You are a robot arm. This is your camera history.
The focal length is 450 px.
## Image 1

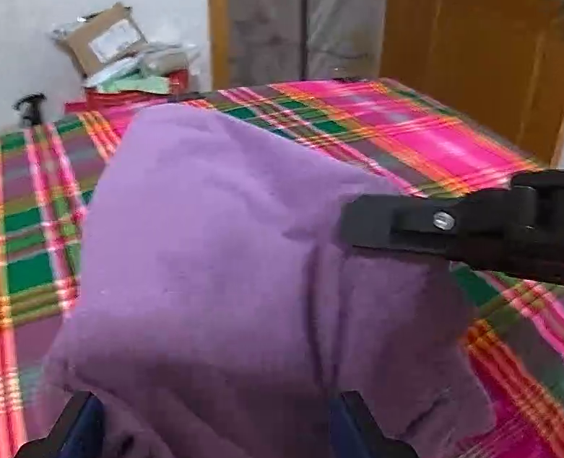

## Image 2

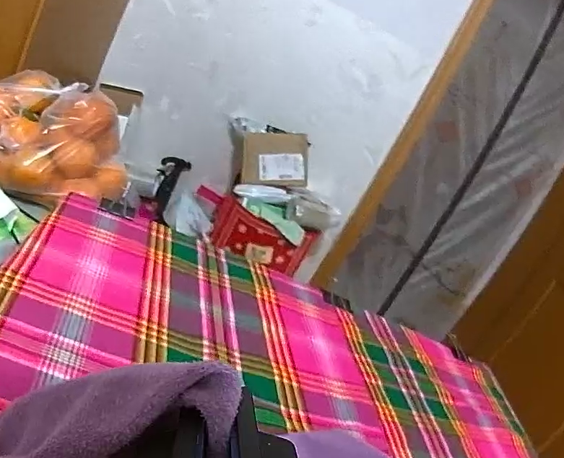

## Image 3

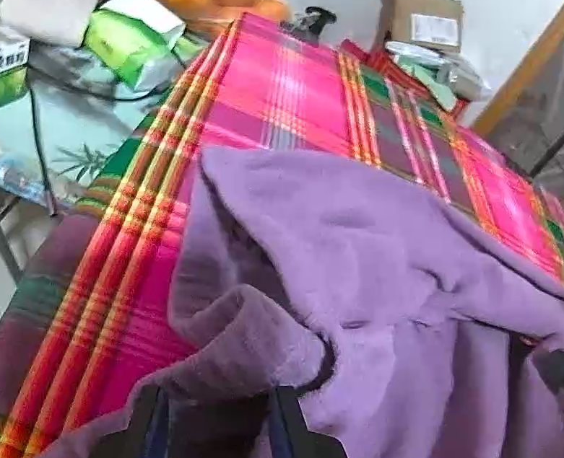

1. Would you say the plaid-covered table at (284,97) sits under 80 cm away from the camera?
Yes
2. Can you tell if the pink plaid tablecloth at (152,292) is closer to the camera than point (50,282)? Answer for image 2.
No
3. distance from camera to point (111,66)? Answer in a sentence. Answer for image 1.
It's about 110.6 cm away.
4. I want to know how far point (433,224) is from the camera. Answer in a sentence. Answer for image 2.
The camera is 182.3 cm from point (433,224).
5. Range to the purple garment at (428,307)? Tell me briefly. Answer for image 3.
23.3 cm or so.
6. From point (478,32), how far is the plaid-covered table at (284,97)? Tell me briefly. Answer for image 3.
Just about 112.6 cm.
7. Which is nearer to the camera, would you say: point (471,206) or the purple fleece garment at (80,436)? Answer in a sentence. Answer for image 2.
Pretty sure it's the purple fleece garment at (80,436).
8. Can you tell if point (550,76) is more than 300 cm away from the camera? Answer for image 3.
No
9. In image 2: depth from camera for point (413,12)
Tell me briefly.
Around 124.3 cm.
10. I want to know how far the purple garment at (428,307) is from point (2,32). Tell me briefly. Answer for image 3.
Around 44.4 cm.
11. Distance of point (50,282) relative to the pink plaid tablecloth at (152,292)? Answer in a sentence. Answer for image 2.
The distance is about 10.8 cm.
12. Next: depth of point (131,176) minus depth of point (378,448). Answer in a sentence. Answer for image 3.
I'd say 5.7 cm.
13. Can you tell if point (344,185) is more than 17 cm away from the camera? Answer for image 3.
Yes
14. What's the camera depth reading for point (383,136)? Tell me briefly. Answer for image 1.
About 50.4 cm.
